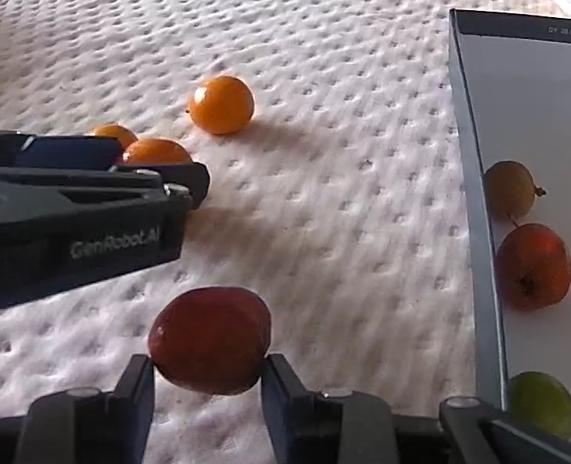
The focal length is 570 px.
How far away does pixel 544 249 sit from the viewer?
0.19 m

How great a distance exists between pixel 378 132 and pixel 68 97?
20.4cm

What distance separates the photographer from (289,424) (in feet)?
0.34

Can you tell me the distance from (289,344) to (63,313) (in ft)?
0.31

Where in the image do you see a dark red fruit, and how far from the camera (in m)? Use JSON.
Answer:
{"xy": [211, 339], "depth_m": 0.139}

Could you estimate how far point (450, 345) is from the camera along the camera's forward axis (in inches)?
8.03

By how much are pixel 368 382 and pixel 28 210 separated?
129 mm

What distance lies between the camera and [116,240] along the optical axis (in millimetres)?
137

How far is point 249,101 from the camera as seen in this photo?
0.30 metres

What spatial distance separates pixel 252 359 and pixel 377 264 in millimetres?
106

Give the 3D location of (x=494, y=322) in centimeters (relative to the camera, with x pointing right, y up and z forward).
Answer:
(6.1, -2.6, 16.0)

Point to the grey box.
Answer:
(475,183)

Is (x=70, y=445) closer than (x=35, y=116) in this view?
Yes

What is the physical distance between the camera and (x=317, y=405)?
0.345 ft

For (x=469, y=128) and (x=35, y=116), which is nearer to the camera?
(x=469, y=128)

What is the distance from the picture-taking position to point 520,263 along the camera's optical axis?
7.72 inches

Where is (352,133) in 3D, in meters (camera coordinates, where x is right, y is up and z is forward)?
(0.036, 0.052, 0.303)

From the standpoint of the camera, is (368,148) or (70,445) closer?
(70,445)

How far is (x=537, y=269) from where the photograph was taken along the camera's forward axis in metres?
0.19
